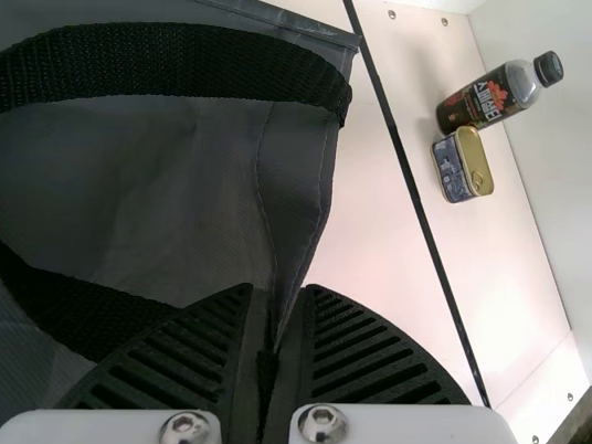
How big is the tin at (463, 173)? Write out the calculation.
True size ≈ 9.1 cm
Endpoints: (452, 133), (471, 198)
Size in the image = √((471 - 452)² + (198 - 133)²) = 68 px
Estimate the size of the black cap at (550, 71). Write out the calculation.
True size ≈ 3.6 cm
Endpoints: (542, 55), (555, 82)
Size in the image = √((555 - 542)² + (82 - 55)²) = 30 px
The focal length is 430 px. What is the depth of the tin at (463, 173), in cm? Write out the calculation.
Depth = focal length · true size / size in the image = 430 · 9.1 / 68 = 57.5 cm
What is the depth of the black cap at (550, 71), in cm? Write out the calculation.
Depth = focal length · true size / size in the image = 430 · 3.6 / 30 = 51.6 cm
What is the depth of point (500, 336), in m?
0.638
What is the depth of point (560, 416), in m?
0.697
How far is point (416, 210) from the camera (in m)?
0.576
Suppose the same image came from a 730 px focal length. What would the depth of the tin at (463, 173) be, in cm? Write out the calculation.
Depth = focal length · true size / size in the image = 730 · 9.1 / 68 = 97.7 cm
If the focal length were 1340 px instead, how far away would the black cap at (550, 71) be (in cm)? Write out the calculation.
Depth = focal length · true size / size in the image = 1340 · 3.6 / 30 = 160.8 cm
